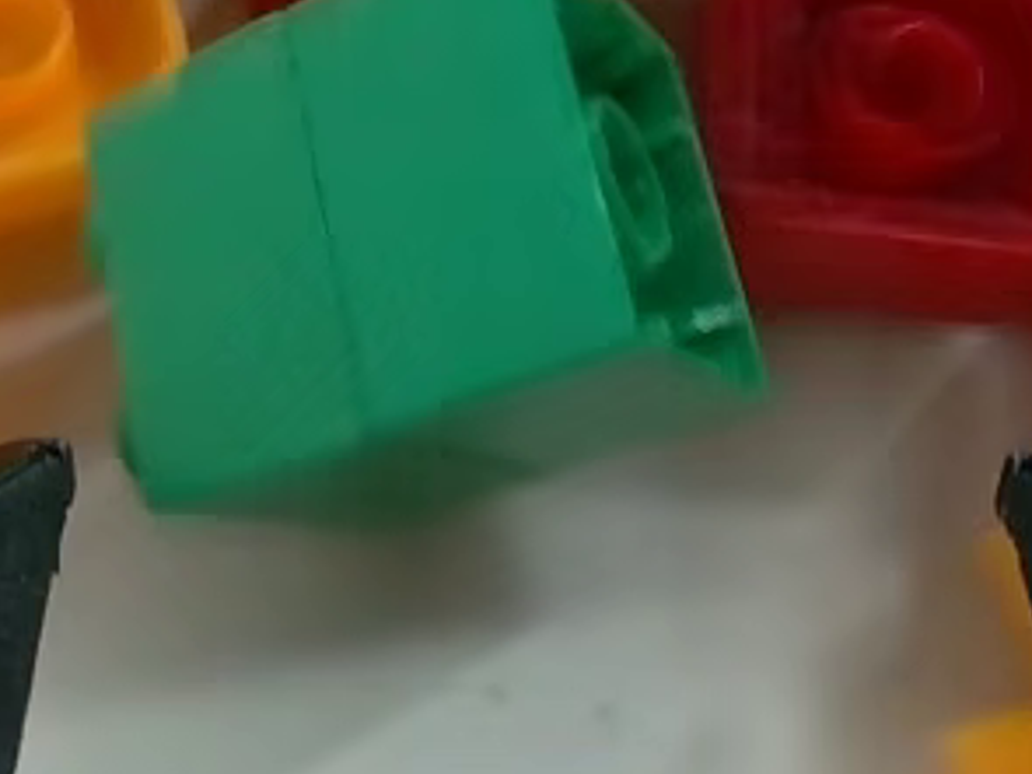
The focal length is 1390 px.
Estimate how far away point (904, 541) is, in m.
0.124
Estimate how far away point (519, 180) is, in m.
0.091
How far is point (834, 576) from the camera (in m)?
0.122
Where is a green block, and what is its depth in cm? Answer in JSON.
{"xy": [418, 218], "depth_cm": 9.4}
